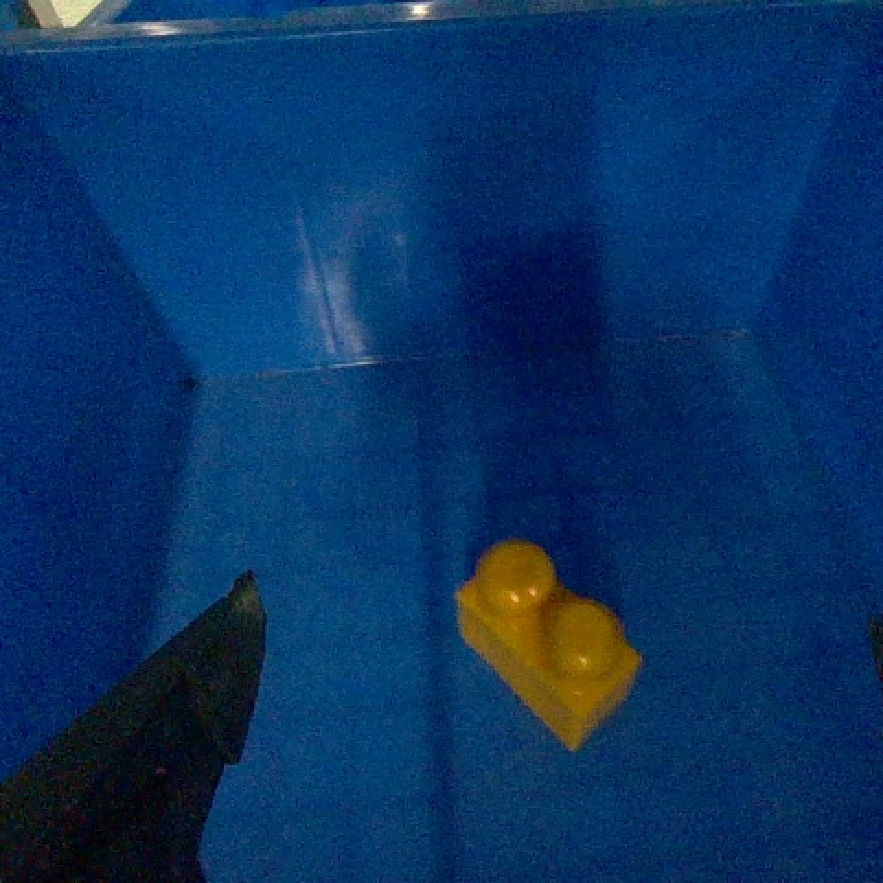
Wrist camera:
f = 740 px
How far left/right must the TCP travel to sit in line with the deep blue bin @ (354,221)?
7.1 cm to the left
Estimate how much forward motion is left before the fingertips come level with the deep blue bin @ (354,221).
27.0 cm
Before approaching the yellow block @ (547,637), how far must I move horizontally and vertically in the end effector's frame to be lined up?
0.9 cm to the right; 10.1 cm down
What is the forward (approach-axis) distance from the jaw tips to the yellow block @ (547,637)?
10.2 cm
